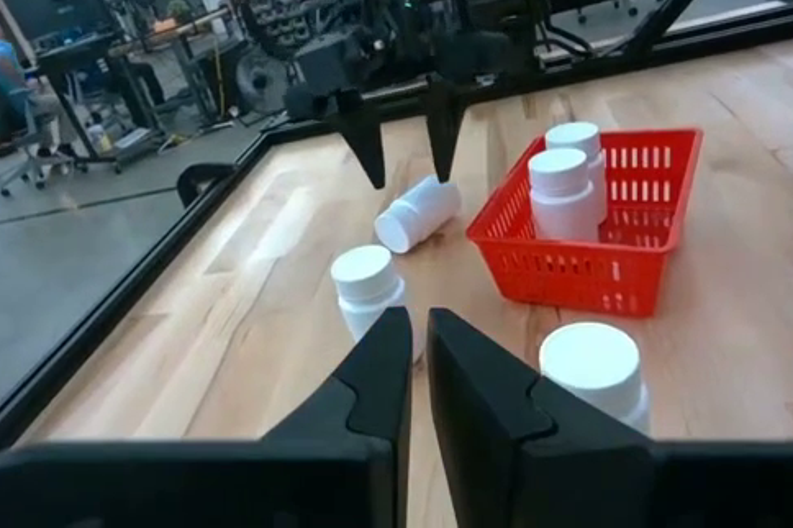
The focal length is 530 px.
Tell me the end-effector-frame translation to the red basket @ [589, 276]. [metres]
0.114 right, then 0.068 down, then 0.181 forward
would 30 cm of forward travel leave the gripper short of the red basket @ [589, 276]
No.
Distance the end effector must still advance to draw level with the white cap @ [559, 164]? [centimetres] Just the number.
23.2
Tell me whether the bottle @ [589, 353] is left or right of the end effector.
right
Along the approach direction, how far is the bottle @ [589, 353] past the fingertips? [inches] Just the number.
2.8
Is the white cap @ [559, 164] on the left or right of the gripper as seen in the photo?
right
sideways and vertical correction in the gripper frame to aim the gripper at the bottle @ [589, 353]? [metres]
0.070 right, then 0.051 down
